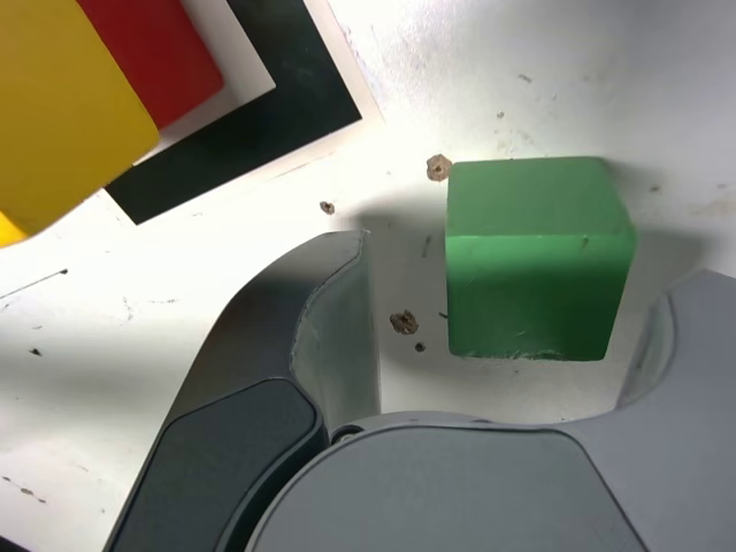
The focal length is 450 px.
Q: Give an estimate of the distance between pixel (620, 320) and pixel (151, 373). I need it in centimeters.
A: 21.4
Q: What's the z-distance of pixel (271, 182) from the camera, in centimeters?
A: 14.6
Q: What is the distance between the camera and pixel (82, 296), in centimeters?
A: 19.9
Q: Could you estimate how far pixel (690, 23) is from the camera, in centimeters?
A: 10.1
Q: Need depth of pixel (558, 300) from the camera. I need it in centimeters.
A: 10.6
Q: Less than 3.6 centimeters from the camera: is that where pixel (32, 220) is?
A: no
